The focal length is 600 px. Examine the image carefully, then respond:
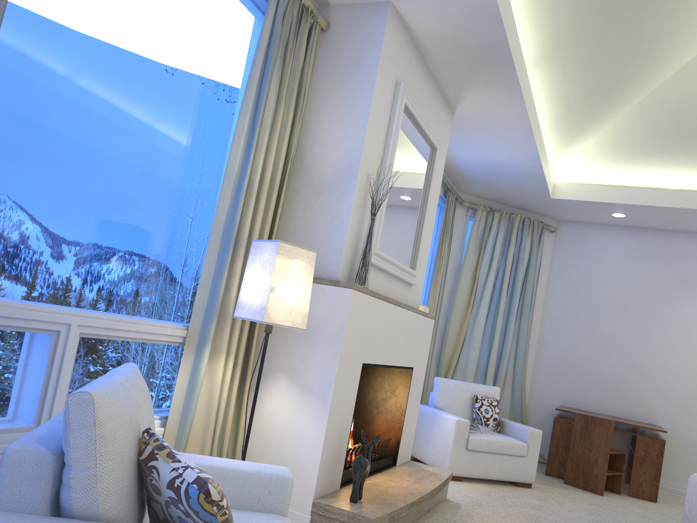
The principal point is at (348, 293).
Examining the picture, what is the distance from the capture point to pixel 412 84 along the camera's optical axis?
10.8 feet

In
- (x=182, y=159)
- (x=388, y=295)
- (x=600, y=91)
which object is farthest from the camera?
(x=600, y=91)

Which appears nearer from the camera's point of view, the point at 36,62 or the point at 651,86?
the point at 36,62

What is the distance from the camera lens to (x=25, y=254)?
1.82m

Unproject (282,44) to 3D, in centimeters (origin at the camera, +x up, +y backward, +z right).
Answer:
(110, -266, -29)

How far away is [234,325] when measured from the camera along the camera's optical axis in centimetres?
258

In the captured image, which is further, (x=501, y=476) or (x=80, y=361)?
(x=501, y=476)

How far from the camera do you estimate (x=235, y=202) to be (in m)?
2.52

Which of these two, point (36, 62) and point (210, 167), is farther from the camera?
point (210, 167)

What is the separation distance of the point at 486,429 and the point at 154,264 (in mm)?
3136

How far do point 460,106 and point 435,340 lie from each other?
2.57m

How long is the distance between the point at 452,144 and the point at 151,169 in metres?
2.95

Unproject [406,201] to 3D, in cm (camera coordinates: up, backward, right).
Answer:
(53, -344, 33)

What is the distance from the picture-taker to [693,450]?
18.4ft

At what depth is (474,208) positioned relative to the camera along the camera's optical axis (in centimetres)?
595

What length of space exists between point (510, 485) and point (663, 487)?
2.03 meters

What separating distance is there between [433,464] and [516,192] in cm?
265

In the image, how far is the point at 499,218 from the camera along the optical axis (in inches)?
237

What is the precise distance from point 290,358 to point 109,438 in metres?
1.59

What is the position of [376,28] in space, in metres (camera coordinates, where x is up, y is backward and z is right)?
(1.27, -2.88, 0.14)

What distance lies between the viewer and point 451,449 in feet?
14.4

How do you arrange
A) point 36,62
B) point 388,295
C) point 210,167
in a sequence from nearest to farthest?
point 36,62 < point 210,167 < point 388,295

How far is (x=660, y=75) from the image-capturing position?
4.53m
